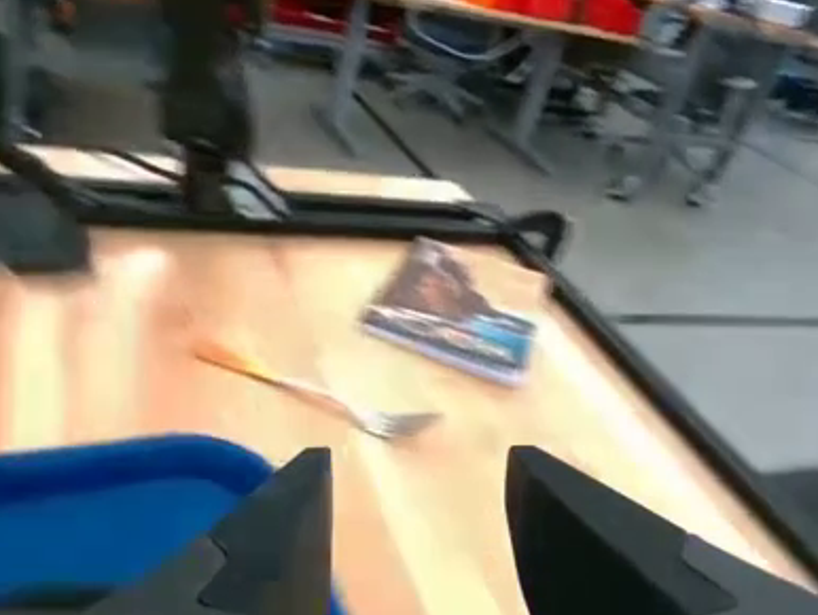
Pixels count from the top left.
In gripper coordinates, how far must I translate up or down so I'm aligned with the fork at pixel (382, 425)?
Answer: down 17.4 centimetres
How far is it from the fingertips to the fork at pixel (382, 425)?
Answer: 41.1 centimetres
